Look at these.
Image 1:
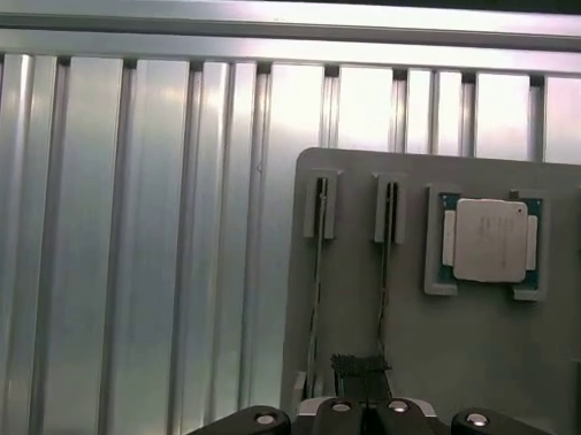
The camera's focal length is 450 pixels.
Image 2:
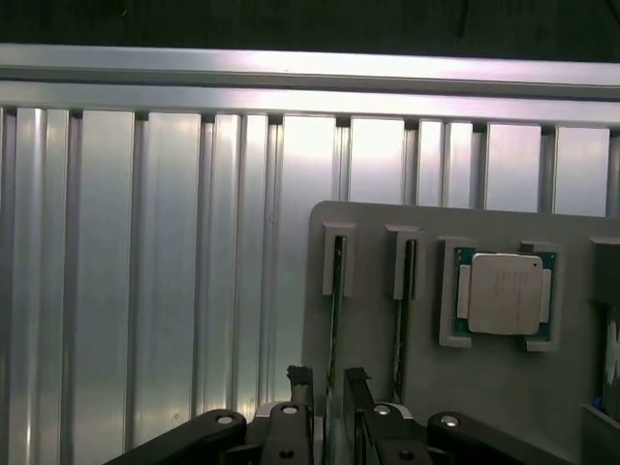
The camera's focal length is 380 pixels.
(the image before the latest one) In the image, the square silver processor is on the right.
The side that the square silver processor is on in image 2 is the right.
